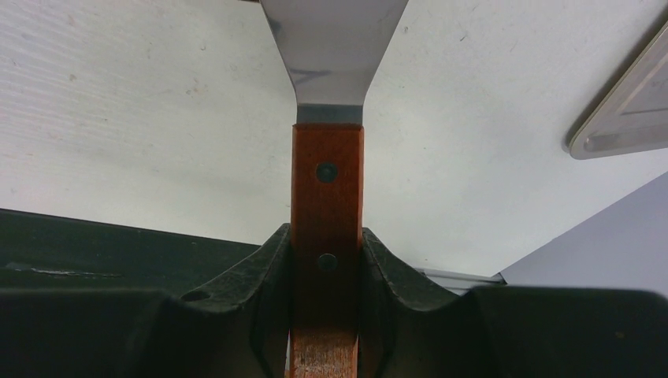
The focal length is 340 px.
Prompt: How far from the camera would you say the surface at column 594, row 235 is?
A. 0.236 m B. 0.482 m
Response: B. 0.482 m

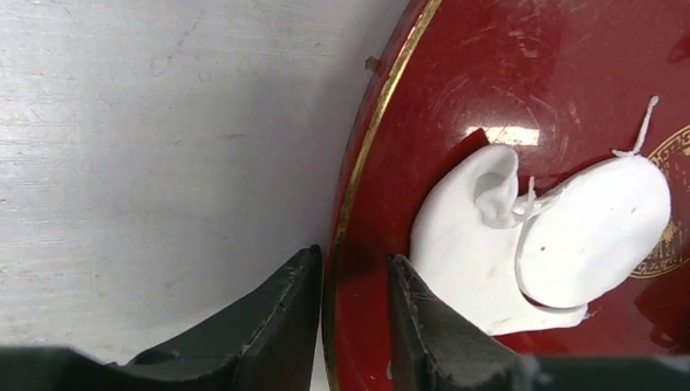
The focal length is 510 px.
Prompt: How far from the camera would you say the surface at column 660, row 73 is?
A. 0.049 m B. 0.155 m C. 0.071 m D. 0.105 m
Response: B. 0.155 m

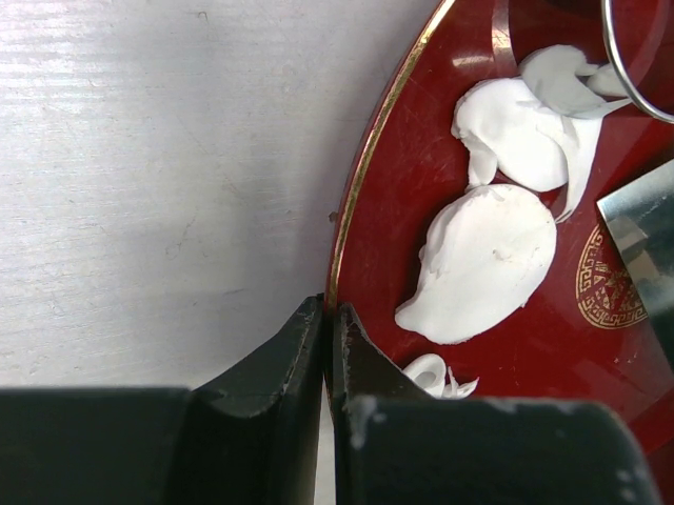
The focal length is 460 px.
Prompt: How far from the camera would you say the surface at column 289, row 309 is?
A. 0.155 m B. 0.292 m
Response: A. 0.155 m

